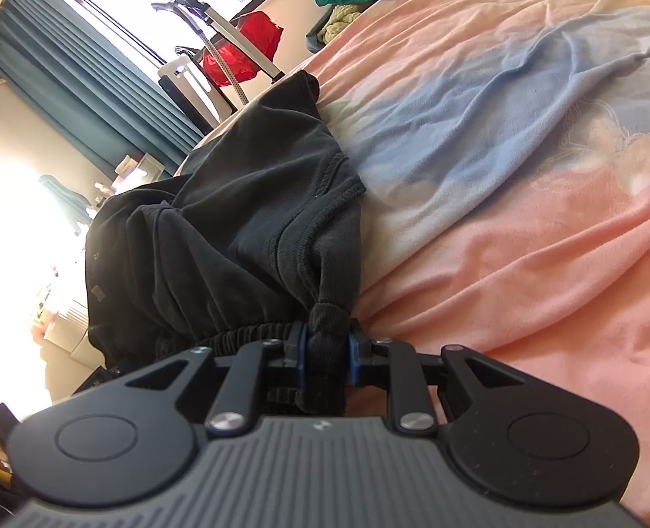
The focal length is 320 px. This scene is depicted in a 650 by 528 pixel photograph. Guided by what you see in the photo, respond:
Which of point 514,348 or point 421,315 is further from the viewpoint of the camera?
point 421,315

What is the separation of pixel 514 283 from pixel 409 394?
0.094m

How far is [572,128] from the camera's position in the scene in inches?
5.84

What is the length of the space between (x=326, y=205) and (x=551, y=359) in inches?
5.74

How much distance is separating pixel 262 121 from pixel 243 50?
0.962 m

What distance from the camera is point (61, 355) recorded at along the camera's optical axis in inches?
46.15

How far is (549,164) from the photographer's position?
153 millimetres

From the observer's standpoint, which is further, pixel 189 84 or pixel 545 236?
pixel 189 84

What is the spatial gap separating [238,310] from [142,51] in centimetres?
208.8

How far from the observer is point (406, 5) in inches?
16.07

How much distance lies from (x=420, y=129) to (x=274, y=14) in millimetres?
1690

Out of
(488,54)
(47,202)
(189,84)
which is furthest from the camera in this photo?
(47,202)

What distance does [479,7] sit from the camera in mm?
302

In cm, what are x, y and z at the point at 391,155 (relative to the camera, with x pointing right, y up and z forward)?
(5.6, 9.0, 25.7)

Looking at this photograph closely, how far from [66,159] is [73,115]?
297mm

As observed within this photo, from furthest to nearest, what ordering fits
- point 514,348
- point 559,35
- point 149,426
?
point 559,35 → point 514,348 → point 149,426

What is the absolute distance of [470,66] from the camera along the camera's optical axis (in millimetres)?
257

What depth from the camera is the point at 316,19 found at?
137.2cm

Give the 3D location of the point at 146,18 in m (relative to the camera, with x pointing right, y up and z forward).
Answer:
(-1.119, 1.517, 1.344)

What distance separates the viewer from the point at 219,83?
1.225 metres

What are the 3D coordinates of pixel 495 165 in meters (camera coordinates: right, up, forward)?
(0.108, 0.062, 0.179)

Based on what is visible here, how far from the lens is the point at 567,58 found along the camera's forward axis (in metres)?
0.174
